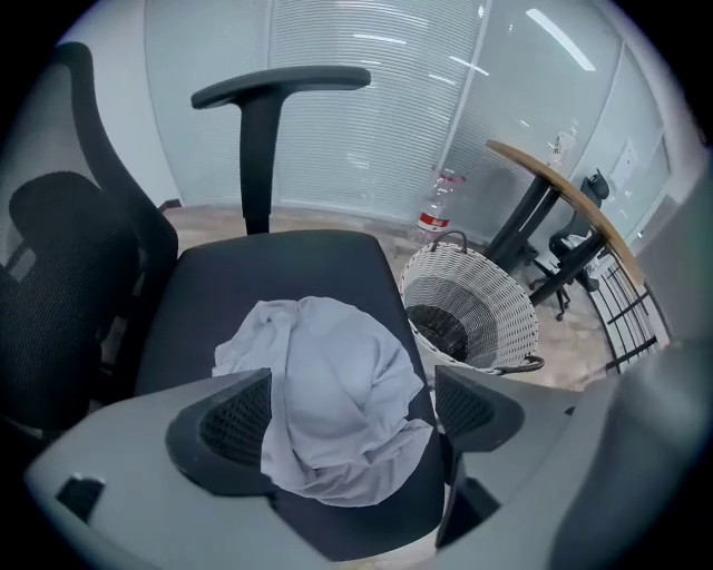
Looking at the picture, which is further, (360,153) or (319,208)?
(319,208)

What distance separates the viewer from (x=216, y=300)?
0.223 m

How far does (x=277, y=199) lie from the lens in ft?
3.908

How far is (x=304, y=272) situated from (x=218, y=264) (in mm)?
168

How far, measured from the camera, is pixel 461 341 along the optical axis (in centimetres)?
61.7

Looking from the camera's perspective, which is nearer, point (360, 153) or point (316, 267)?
point (316, 267)

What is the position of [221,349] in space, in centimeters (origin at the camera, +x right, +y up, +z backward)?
(-15.8, -7.4, -16.0)

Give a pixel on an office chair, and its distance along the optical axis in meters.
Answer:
(223, 290), 0.233 meters

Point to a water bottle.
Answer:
(437, 206)

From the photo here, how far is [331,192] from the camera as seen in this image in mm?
1145

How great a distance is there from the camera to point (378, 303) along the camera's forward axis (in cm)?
26.1

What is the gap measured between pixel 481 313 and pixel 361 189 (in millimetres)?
1078

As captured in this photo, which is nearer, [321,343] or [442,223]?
[321,343]

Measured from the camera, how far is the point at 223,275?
0.246 meters

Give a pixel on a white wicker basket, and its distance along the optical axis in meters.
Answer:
(490,312), 0.518 meters

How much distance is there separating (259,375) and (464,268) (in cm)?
61.2

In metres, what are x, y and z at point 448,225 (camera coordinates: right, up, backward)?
(0.773, 0.513, -1.256)

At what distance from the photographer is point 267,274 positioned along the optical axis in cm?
25.7

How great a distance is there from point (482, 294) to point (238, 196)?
1760mm

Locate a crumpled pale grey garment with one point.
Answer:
(334,401)

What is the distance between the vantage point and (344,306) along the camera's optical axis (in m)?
0.201
